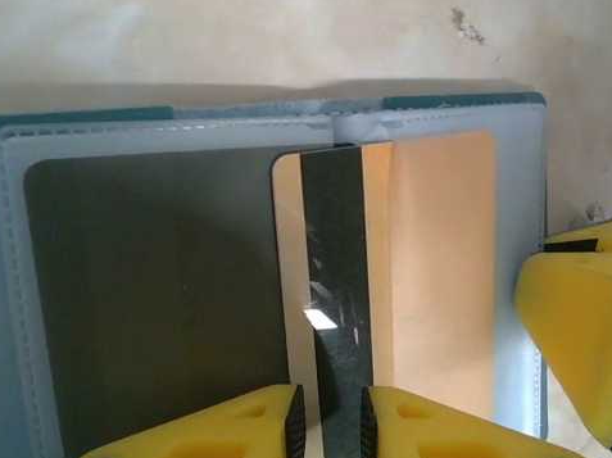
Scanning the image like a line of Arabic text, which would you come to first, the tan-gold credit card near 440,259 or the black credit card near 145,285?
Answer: The tan-gold credit card
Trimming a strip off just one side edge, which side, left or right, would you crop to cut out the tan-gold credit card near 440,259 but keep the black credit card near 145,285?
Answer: Right
